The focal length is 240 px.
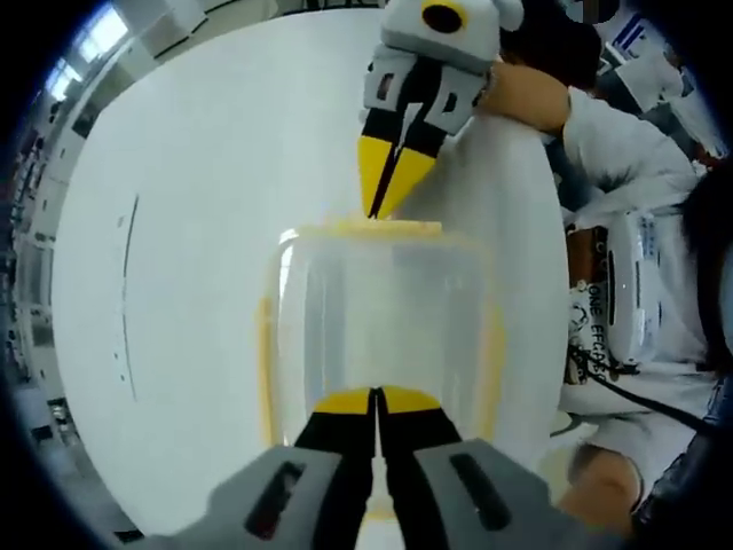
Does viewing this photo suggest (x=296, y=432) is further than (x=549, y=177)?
No

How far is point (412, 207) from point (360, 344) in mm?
130

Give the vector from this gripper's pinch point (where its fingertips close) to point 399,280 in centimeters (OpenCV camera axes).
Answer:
(2.5, -4.6, 8.2)

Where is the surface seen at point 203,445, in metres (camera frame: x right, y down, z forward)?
(-0.206, 0.208, 0.182)

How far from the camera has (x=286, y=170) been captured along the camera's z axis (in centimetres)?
21.5

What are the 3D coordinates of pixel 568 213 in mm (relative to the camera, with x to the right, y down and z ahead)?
(448, -139, 404)

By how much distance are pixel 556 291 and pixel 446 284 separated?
0.449 ft

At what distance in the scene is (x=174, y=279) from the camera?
7.94 inches

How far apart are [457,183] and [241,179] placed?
0.223 metres

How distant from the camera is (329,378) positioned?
197 mm

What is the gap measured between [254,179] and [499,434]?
376 millimetres

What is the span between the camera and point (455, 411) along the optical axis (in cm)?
19.5

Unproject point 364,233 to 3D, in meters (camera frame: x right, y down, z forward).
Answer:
(-0.007, -0.036, 0.209)

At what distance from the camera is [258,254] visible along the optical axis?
20.6cm

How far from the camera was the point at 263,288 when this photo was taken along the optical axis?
0.203 metres

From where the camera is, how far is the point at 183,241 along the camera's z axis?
0.206 m

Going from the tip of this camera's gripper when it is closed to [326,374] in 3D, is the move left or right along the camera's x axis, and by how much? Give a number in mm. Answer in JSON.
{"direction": "left", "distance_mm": 37}

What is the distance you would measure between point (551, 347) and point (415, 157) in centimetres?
23.8

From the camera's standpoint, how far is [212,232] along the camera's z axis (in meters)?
0.208

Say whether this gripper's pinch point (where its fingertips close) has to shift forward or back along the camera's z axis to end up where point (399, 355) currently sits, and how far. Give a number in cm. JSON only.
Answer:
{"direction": "forward", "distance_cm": 7.6}

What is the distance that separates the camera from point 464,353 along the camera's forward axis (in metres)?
0.201

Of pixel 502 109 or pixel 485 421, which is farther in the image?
pixel 502 109

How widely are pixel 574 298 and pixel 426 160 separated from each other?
11.33 inches

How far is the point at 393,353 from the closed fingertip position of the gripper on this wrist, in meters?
0.080
